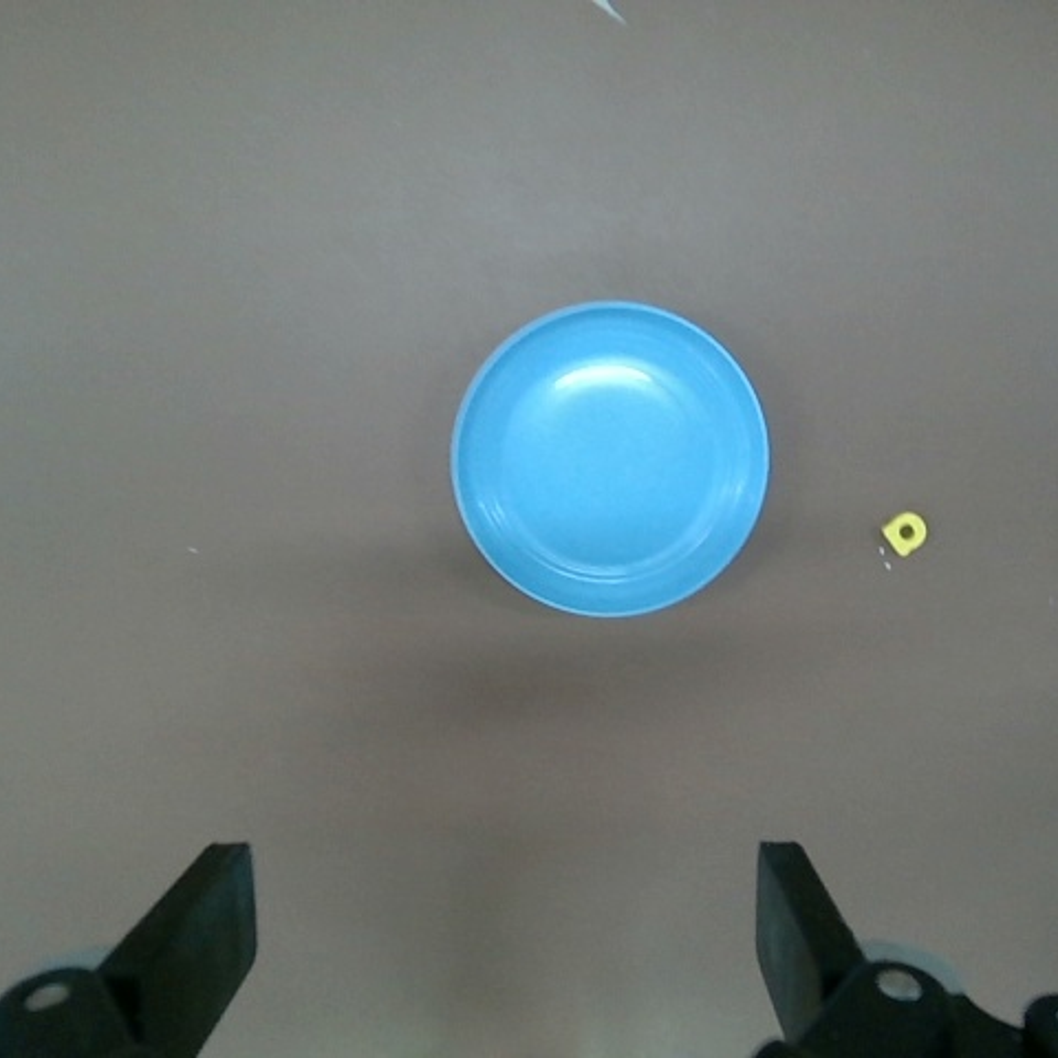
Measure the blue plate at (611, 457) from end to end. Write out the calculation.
Real span: about 19.7 cm
Edge pixels: (452, 459), (768, 459)
Span in pixels = 768 - 452 = 316 px
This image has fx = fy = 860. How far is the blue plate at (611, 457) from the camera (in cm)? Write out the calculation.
Depth = focal length * real span / span in pixels = 860 * 19.7 / 316 = 53.6 cm
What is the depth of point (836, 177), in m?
0.525
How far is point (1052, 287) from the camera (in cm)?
54.0
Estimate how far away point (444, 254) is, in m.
0.531
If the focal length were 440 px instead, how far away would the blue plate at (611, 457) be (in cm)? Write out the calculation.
Depth = focal length * real span / span in pixels = 440 * 19.7 / 316 = 27.4 cm
